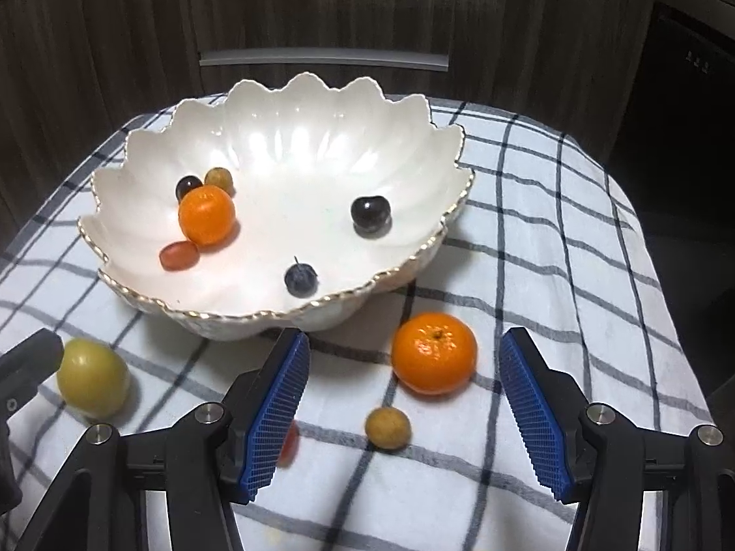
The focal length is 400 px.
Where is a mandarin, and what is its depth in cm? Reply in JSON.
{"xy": [432, 349], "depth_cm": 19.4}
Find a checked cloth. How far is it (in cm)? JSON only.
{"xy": [447, 531], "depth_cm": 14.9}
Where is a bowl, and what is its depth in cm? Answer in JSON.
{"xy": [305, 146], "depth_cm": 36.7}
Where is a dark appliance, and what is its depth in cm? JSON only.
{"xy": [725, 79], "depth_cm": 41.0}
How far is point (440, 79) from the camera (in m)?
0.813
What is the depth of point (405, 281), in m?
0.224
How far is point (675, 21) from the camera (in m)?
0.522
